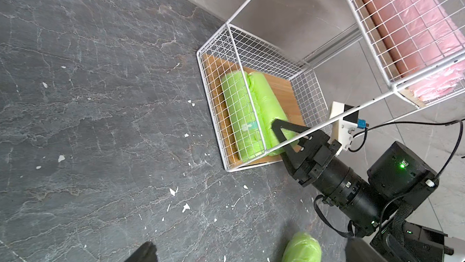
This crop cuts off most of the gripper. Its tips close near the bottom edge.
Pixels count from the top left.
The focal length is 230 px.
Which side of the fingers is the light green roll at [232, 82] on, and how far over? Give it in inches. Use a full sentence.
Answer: Centering the tool tip on the light green roll at [232, 82] calls for a sideways translation of 1.3 inches to the left.
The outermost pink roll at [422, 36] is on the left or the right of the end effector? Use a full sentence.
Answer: To bring the tool in line with the outermost pink roll at [422, 36], nudge it right.
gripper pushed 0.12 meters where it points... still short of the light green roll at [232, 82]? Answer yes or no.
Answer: yes
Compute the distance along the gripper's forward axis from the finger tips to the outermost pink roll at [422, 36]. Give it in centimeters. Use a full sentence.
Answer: The approach-axis offset between the TCP and the outermost pink roll at [422, 36] is 15.2 centimeters.
